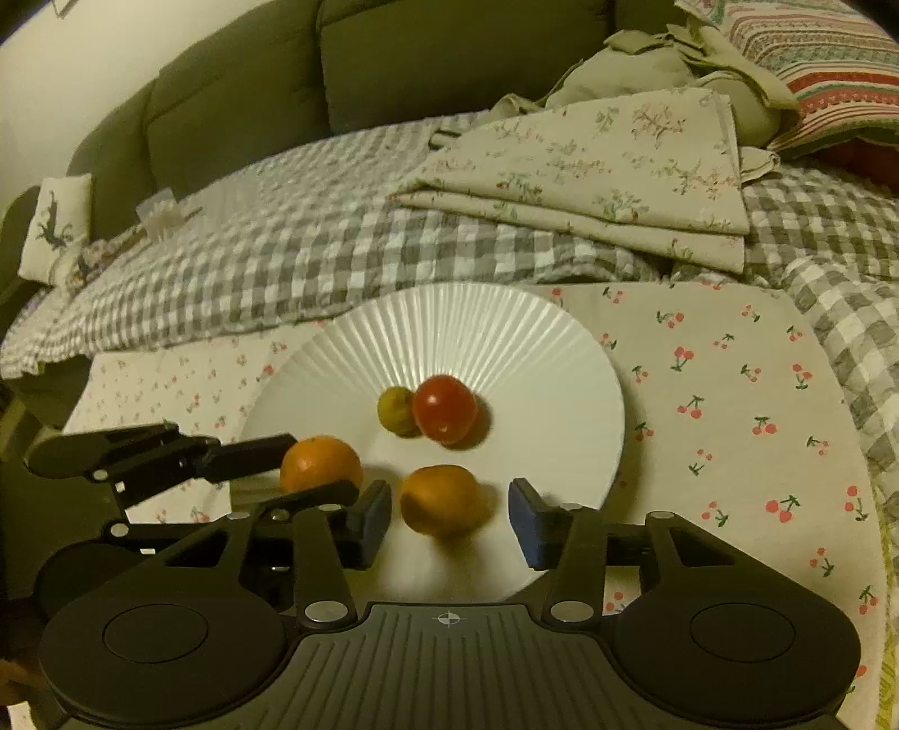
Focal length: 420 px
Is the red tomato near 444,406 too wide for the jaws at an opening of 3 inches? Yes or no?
No.
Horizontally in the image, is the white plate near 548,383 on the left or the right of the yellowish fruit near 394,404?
right
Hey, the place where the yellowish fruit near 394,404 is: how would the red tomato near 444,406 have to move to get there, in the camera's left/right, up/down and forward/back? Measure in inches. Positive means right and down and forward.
[-1.1, +0.0, +0.7]
